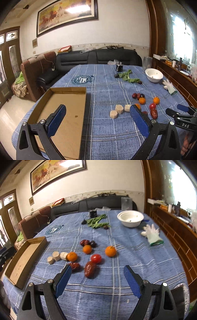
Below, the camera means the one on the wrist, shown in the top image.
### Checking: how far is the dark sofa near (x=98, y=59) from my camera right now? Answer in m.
around 1.377 meters

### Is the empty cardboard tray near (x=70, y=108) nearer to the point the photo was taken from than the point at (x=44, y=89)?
yes

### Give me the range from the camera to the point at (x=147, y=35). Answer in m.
around 1.188 meters

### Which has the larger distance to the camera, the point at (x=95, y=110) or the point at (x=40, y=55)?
the point at (x=40, y=55)

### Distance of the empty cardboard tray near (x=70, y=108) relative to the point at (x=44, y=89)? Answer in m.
around 1.305 meters

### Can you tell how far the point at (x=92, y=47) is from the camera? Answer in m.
around 1.403 meters

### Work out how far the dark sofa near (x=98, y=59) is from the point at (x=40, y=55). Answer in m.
around 1.268 meters

